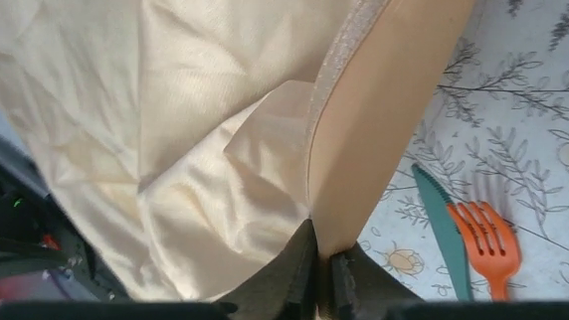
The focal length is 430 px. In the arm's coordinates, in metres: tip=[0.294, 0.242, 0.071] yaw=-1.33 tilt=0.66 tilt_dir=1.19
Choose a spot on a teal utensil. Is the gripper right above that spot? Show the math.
Teal utensil: at (437, 200)
Where the gripper would land: (402, 155)
Gap right in the picture ≈ 0.019 m
Gap up in the picture ≈ -0.017 m
Picture right, in the arm's axes = (cos(yaw), sin(yaw)) = (cos(-1.33), sin(-1.33)) = (0.238, -0.971)
Picture up, in the arm's axes = (-sin(yaw), cos(yaw)) = (0.971, 0.238)
Move = gap right * picture right + gap up * picture up = 0.019 * (0.238, -0.971) + (-0.017) * (0.971, 0.238) = (-0.012, -0.022) m
New position = tip + move = (0.294, 0.242) + (-0.012, -0.022) = (0.282, 0.220) m
Distance to move = sqrt((-0.012)^2 + (-0.022)^2) = 0.025 m
Lined up (within 0.02 m)? 0.025 >= 0.02, so no
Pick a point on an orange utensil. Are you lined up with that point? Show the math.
Orange utensil: at (486, 233)
Where the gripper would land: (402, 155)
Gap right in the picture ≈ 0.044 m
Gap up in the picture ≈ -0.027 m
Picture right, in the arm's axes = (cos(yaw), sin(yaw)) = (cos(-1.33), sin(-1.33)) = (0.238, -0.971)
Picture up, in the arm's axes = (-sin(yaw), cos(yaw)) = (0.971, 0.238)
Move = gap right * picture right + gap up * picture up = 0.044 * (0.238, -0.971) + (-0.027) * (0.971, 0.238) = (-0.016, -0.049) m
New position = tip + move = (0.294, 0.242) + (-0.016, -0.049) = (0.278, 0.193) m
Distance to move = sqrt((-0.016)^2 + (-0.049)^2) = 0.052 m
Lined up (within 0.02 m)? 0.052 >= 0.02, so no
